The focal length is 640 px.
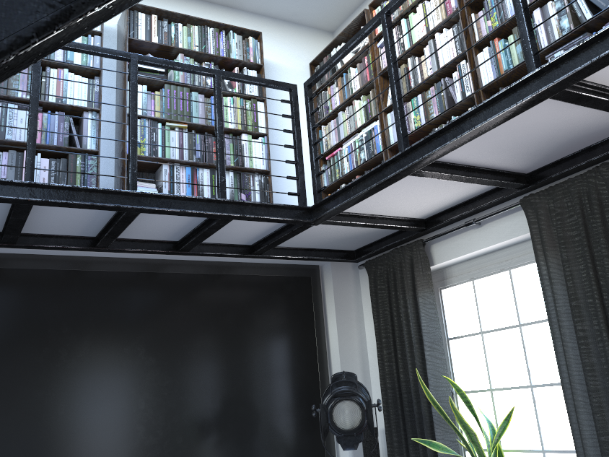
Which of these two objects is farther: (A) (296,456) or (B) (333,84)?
(B) (333,84)

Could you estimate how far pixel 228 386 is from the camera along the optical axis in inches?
174

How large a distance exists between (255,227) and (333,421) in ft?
4.19

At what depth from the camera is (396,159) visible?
315 centimetres

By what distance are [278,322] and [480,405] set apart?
4.95 ft

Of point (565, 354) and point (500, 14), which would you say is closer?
point (565, 354)

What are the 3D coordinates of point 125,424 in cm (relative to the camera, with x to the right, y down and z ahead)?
(-110, 121, 403)

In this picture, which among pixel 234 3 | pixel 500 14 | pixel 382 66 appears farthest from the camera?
pixel 234 3

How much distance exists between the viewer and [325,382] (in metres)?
4.78

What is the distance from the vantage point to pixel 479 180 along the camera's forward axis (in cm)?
336

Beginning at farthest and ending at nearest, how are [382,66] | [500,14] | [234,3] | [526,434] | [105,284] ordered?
[234,3]
[382,66]
[105,284]
[526,434]
[500,14]

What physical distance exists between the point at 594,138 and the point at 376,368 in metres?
2.41

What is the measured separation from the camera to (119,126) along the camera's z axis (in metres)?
4.27

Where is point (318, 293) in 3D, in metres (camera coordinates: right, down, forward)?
(0.11, 0.50, 4.95)

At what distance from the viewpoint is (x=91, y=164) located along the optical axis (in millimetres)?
3947

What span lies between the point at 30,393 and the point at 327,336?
2097 millimetres

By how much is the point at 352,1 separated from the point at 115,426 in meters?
3.65

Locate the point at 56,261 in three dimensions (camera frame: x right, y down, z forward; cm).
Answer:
(-157, 21, 408)

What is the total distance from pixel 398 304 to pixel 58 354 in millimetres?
2209

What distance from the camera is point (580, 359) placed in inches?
125

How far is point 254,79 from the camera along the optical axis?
3.92 metres

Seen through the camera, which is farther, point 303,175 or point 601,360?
point 303,175

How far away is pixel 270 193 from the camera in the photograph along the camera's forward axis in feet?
14.8
